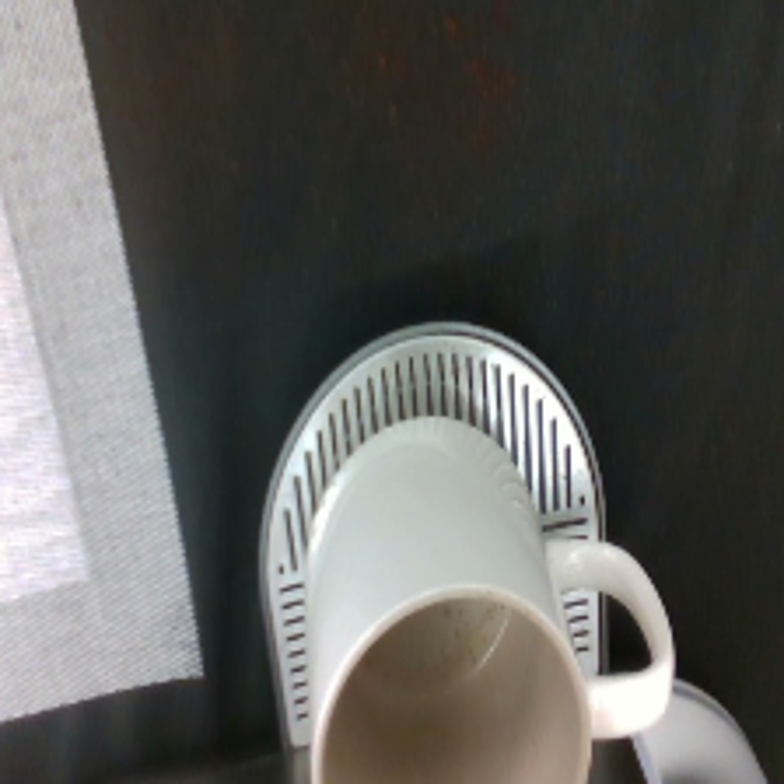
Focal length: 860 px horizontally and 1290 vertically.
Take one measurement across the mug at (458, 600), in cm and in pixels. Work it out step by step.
True size ≈ 13.3 cm
Opposite edges: (309, 600), (659, 600)
Size in the image = 659 − 309 = 350 px
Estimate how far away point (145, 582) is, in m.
0.385
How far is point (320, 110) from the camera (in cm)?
33.6
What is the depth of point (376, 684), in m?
0.368
